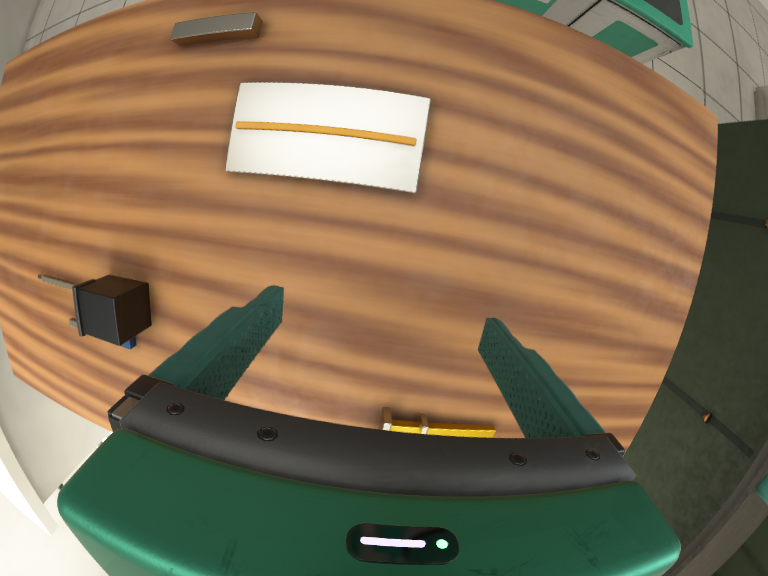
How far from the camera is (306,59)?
28.5 cm

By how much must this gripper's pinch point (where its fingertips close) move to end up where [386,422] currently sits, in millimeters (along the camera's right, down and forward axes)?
(3, 132, 150)

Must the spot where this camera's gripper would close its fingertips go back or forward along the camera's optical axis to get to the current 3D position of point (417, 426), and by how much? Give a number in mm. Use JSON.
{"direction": "forward", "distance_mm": 171}

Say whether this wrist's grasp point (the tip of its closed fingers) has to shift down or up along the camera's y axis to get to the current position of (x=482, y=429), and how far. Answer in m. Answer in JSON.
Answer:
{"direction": "down", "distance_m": 0.159}

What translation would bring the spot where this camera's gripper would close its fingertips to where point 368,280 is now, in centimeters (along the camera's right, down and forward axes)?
(-1.6, -2.8, 14.0)

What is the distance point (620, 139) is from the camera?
29.9cm

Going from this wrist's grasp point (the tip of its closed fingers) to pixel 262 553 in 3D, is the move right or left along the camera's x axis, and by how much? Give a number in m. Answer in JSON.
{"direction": "left", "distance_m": 0.019}

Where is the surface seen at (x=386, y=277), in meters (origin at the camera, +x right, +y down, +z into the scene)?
(0.003, -0.011, 0.346)

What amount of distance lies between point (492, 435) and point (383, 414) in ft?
0.485

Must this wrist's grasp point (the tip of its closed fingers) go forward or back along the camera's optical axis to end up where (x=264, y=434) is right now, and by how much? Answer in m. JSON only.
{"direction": "back", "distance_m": 0.142}

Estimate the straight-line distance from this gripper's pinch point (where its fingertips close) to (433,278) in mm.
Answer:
151

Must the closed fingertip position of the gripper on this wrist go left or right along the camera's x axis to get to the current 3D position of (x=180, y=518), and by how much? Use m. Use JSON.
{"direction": "left", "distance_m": 0.034}

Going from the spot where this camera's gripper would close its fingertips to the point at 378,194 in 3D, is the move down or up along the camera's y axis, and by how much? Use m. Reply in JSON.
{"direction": "up", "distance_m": 0.114}

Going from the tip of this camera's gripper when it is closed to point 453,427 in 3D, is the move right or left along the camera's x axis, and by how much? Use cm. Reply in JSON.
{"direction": "right", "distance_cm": 8.7}

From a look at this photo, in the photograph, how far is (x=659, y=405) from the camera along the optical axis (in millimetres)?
1019

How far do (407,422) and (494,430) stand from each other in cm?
11.5

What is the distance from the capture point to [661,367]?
14.97 inches

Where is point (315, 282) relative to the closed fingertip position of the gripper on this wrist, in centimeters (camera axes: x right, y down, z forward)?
(-7.3, -2.6, 14.1)

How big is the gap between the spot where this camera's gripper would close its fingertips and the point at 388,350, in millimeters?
169
